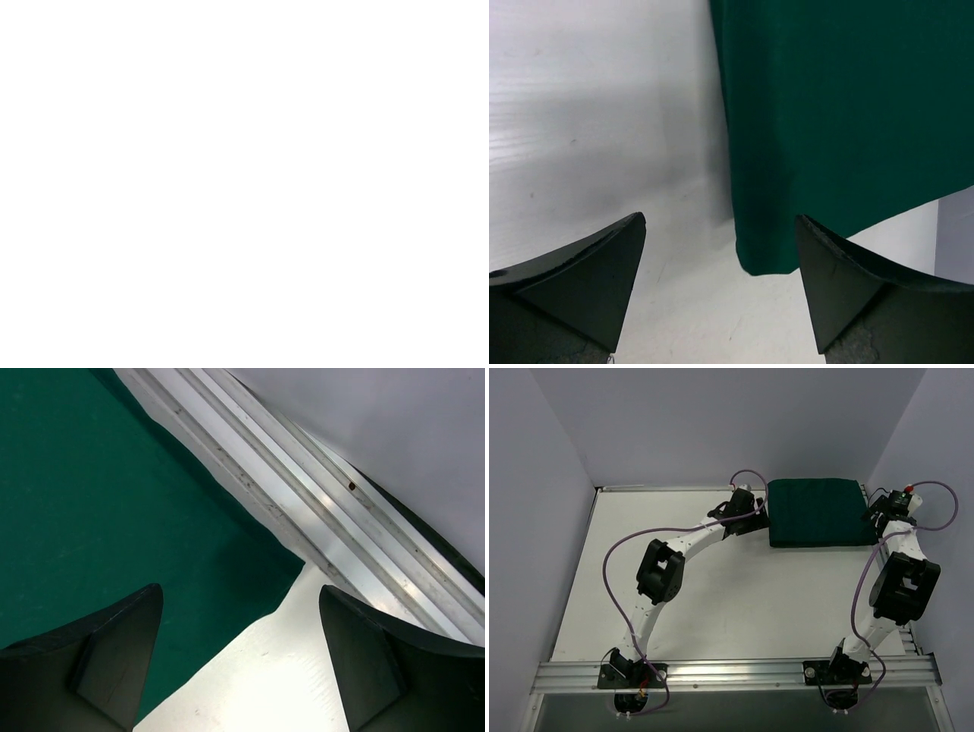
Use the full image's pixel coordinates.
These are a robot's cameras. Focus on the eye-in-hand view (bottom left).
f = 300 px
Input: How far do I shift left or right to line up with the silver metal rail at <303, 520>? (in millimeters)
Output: 57 mm to the right
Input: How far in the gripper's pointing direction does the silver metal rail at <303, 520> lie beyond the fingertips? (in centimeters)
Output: 10.5 cm
